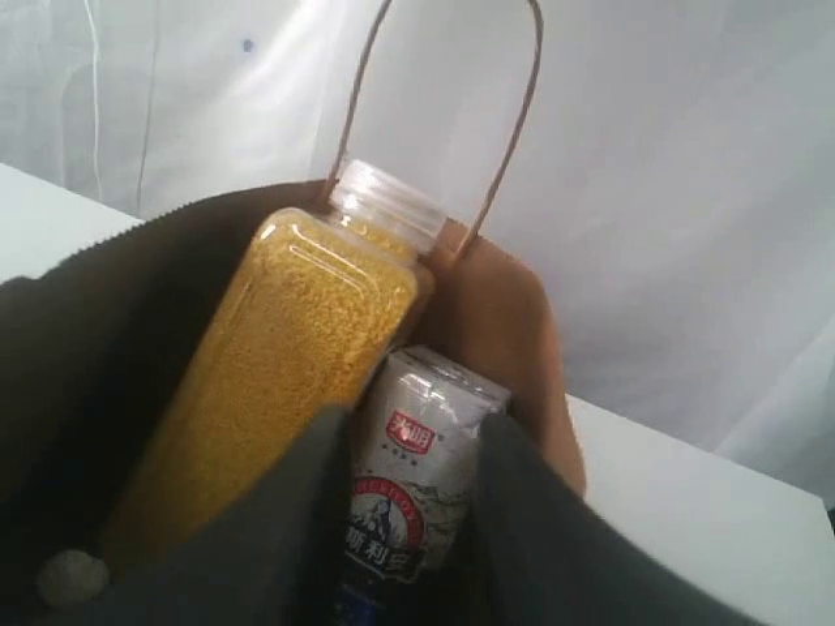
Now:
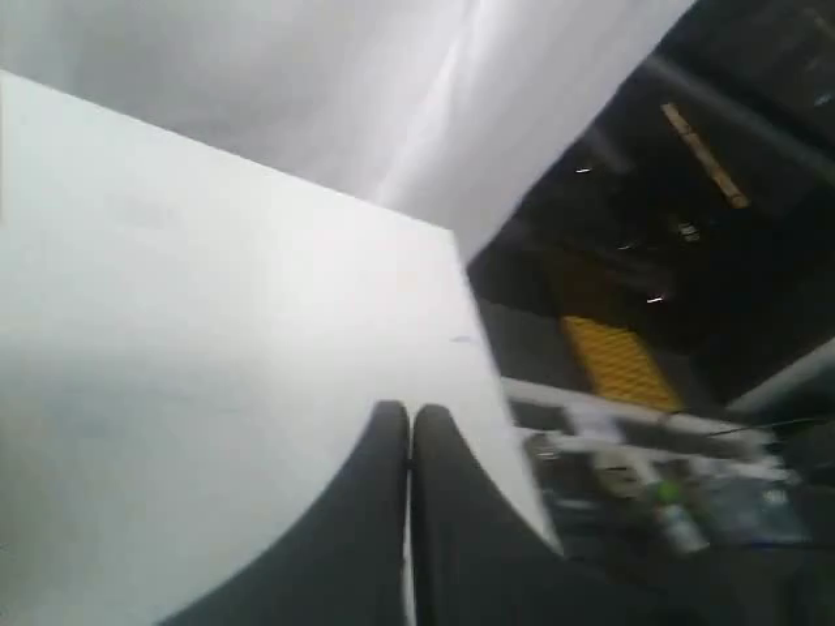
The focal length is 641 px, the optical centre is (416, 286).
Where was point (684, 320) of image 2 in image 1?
out of view
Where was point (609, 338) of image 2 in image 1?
out of view
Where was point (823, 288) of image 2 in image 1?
out of view
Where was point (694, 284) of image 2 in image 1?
out of view
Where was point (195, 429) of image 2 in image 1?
out of view
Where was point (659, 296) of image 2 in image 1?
out of view
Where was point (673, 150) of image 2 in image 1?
out of view
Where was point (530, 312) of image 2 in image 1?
out of view
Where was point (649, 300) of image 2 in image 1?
out of view
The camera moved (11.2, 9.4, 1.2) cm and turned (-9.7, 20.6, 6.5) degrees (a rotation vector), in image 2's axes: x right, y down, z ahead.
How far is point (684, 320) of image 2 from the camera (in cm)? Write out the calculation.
In image 1: out of view, so can't triangulate
Depth by eye ~ 260.9 cm
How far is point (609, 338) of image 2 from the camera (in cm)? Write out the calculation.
In image 1: out of view, so can't triangulate
Depth by eye ~ 223.3 cm
